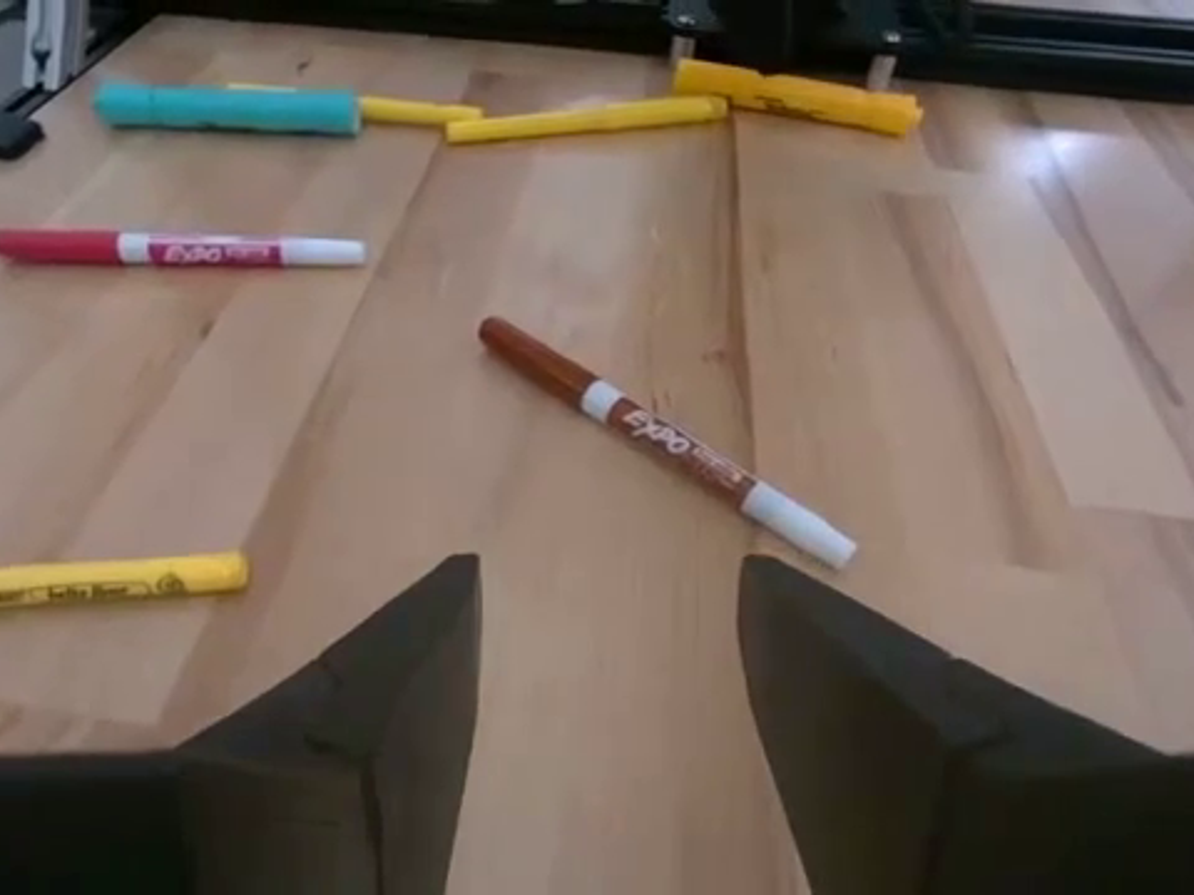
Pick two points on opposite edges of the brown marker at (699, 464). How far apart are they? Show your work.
True size ≈ 13.6 cm
Opposite edges: (480, 326), (850, 559)
Size in the image = sqrt((850 - 480)^2 + (559 - 326)^2) = 437 px
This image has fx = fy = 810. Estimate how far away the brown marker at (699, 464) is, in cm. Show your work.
Depth = focal length * true size / size in the image = 810 * 13.6 / 437 = 25.2 cm
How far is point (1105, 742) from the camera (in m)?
0.062
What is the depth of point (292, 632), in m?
0.199
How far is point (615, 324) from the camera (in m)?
0.285
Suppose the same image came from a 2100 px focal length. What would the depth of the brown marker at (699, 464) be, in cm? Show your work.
Depth = focal length * true size / size in the image = 2100 * 13.6 / 437 = 65.4 cm
